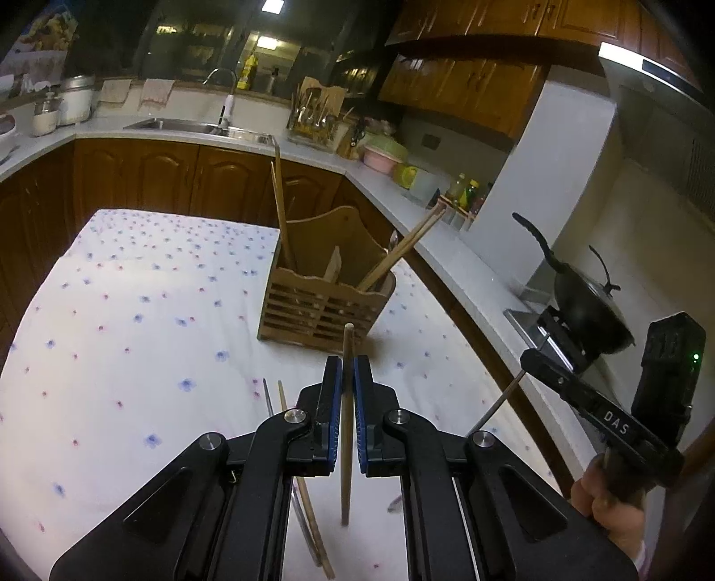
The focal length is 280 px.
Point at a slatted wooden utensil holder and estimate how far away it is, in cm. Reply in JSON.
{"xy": [309, 303], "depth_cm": 32.6}
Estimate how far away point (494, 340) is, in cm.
50.6
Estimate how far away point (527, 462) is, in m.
0.314
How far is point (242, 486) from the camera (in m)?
0.054
